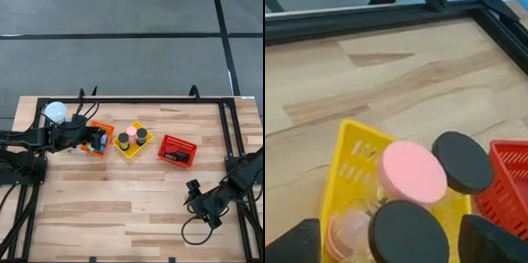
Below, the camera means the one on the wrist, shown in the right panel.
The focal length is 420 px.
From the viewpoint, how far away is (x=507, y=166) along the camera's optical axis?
0.43 m

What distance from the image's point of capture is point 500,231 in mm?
96

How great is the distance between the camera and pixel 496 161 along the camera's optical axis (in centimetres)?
38.5

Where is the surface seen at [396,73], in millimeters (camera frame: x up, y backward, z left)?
(66, -493, 2)

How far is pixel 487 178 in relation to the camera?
0.28 metres

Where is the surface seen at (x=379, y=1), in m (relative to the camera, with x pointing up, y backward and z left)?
(0.191, -0.640, 0.027)

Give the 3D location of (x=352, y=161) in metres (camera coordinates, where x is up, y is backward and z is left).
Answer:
(-0.024, -0.332, 0.036)

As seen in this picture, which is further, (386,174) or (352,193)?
(352,193)

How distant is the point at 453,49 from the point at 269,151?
341 mm

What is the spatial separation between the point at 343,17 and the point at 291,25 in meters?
0.08

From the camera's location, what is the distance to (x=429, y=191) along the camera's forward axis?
24.4 cm

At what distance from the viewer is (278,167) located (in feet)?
1.07

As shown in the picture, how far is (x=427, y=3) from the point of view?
0.60 meters

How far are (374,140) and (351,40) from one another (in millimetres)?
204

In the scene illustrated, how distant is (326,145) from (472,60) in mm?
308

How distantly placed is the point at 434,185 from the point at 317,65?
23.1 centimetres

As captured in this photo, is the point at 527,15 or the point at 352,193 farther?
the point at 527,15

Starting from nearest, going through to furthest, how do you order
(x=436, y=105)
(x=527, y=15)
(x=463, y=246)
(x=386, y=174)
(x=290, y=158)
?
(x=463, y=246) < (x=386, y=174) < (x=290, y=158) < (x=436, y=105) < (x=527, y=15)

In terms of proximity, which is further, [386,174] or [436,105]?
[436,105]

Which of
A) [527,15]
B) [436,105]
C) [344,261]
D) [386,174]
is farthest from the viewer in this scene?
[527,15]

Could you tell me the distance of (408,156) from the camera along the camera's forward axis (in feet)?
0.84

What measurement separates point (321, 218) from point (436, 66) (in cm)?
33.6

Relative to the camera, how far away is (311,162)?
347mm
